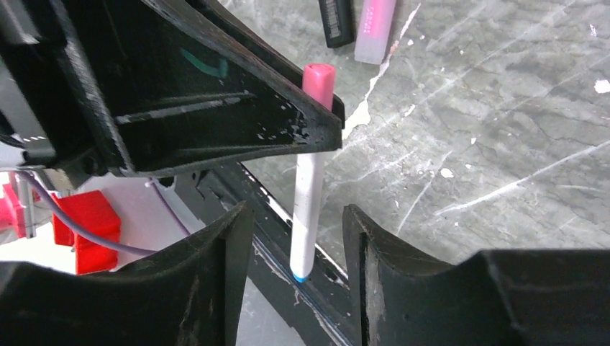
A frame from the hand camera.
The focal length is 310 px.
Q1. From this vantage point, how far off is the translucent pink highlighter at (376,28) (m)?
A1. 0.219m.

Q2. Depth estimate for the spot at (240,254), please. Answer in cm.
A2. 11.9cm.

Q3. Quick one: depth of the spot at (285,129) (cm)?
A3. 12.1cm.

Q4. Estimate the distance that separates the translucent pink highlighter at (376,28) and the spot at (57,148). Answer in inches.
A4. 7.8in.

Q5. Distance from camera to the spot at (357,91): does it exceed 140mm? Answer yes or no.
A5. Yes.

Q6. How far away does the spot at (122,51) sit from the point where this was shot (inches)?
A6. 4.2in.

